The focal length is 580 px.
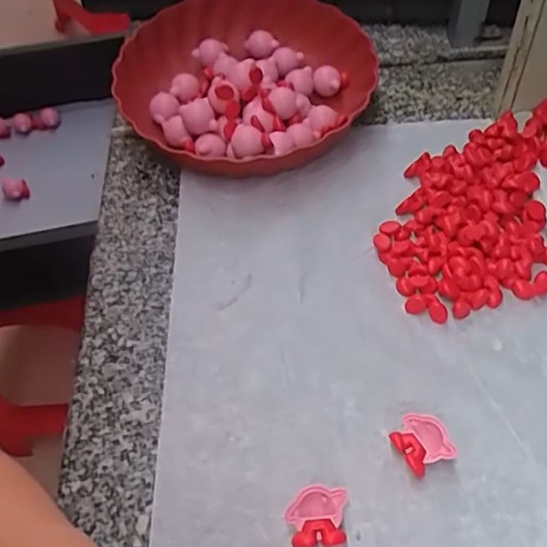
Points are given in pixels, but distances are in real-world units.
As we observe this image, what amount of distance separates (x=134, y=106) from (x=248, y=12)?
163mm

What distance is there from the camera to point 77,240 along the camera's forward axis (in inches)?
26.63

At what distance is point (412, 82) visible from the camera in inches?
23.71

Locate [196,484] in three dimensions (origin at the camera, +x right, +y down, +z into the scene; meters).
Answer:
(-0.049, 0.135, 0.374)

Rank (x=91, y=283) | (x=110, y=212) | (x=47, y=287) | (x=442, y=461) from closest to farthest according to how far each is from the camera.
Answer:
(x=442, y=461)
(x=91, y=283)
(x=110, y=212)
(x=47, y=287)

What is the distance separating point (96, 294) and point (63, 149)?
1.846ft

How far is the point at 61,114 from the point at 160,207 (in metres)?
0.56

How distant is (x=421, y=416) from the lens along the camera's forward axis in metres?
0.38

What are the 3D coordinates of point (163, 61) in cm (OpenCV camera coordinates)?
(-11.5, -22.4, 61.4)

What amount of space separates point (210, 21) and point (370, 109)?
0.22 metres

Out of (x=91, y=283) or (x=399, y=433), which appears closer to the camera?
(x=399, y=433)

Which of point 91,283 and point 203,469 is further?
point 91,283

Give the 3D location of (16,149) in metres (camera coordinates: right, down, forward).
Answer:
(-0.415, -0.201, 0.956)

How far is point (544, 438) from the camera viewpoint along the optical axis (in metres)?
0.37

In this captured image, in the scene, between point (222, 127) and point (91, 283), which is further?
point (222, 127)

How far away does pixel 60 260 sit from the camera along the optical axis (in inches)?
27.03

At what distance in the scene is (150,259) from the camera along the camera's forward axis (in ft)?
1.59

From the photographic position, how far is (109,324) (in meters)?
0.45

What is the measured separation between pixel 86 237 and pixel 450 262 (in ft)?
1.39

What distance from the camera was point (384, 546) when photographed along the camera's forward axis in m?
0.34

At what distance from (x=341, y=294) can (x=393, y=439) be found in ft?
0.39

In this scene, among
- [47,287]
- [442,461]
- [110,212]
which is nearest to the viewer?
[442,461]

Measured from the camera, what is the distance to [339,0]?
2.111 feet
